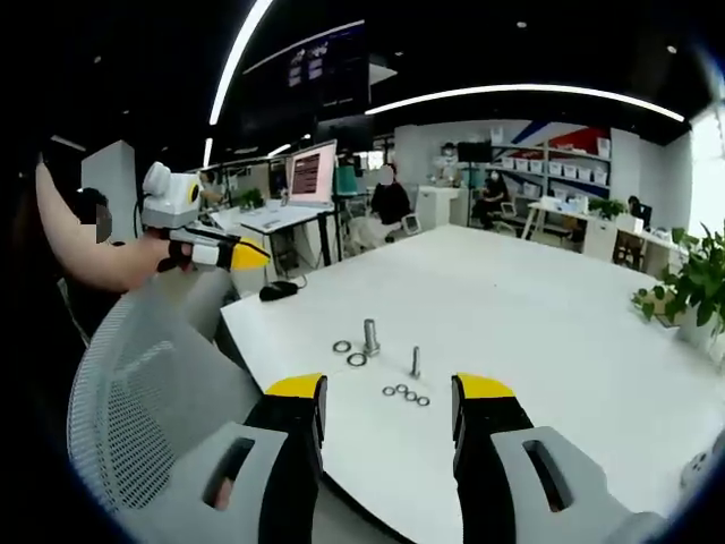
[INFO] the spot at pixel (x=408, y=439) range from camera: 0.8 ft
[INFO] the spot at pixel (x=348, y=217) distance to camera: 9.4 ft
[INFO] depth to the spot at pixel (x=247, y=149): 14.6 ft
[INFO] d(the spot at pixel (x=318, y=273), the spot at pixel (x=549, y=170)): 15.9 ft
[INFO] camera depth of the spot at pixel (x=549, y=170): 11.4 ft
